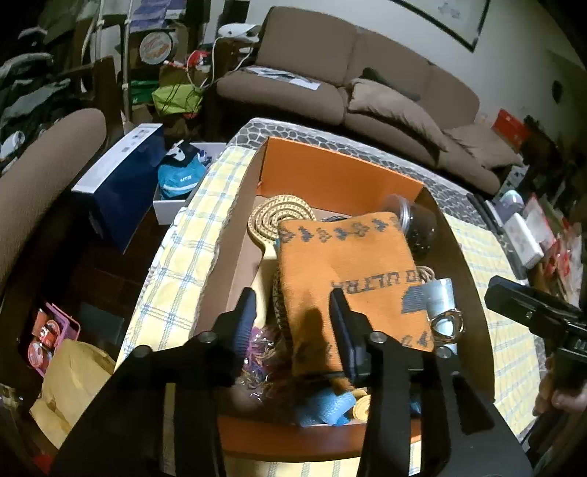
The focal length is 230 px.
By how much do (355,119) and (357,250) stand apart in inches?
36.26

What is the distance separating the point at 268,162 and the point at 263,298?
0.168 metres

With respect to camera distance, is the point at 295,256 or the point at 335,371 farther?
the point at 295,256

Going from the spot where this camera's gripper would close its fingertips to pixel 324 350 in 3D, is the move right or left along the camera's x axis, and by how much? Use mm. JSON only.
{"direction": "right", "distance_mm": 20}

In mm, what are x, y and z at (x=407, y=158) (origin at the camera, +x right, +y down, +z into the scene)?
(571, -388, 972)

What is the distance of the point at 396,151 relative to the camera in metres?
0.954

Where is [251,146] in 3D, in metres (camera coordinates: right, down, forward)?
(-0.079, -0.175, 0.410)

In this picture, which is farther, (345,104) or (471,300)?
(345,104)

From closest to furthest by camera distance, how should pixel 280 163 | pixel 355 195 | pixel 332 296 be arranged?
pixel 332 296
pixel 280 163
pixel 355 195

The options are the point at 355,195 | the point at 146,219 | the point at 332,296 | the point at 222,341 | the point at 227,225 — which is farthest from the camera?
the point at 146,219

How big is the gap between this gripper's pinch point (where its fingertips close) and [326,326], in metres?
0.032

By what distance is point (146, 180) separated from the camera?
64.9cm

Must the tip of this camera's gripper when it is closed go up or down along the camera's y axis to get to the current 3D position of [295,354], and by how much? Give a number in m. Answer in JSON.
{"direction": "down", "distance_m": 0.038}

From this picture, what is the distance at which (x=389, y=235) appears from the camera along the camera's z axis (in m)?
0.174

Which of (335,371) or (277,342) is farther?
(277,342)

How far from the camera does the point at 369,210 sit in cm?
31.9

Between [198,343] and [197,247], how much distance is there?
0.182 metres

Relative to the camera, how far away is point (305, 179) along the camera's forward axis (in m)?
0.293

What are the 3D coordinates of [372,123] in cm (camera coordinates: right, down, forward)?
(35.8, -50.9, 88.2)

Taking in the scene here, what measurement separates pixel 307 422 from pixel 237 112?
43.40 inches

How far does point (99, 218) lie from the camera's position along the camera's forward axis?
0.449 metres

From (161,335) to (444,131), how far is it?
1.923 m

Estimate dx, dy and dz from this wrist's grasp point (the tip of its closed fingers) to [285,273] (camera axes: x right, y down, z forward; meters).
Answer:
(-0.004, -0.007, 0.036)

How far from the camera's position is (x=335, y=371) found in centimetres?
11.7

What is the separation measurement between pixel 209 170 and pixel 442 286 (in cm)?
34.8

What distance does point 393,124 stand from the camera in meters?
0.877

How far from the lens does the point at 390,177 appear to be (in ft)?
0.923
